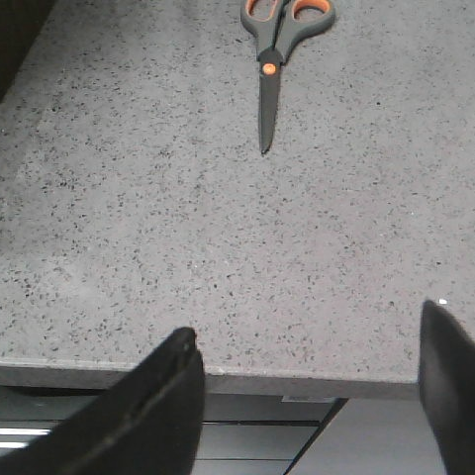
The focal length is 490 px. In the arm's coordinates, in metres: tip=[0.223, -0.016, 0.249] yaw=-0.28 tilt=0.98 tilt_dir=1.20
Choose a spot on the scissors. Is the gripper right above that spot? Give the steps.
Scissors: pixel (278, 34)
Spot straight below the gripper: (282, 466)
Error right in the picture: about -0.009 m
Error up in the picture: about 0.321 m
Picture right, in the arm's axes = (cos(yaw), sin(yaw)) = (cos(-0.28), sin(-0.28)) = (0.961, -0.276)
Picture up, in the arm's axes = (-sin(yaw), cos(yaw)) = (0.276, 0.961)
Move = error right * picture right + error up * picture up = -0.009 * (0.961, -0.276) + 0.321 * (0.276, 0.961) = (0.080, 0.311) m
Goal = tip + move = (0.223, -0.016) + (0.080, 0.311) = (0.303, 0.295) m
Distance to move = sqrt(0.080^2 + 0.311^2) = 0.321 m
Lined up (within 0.02 m)? 0.321 >= 0.02, so no
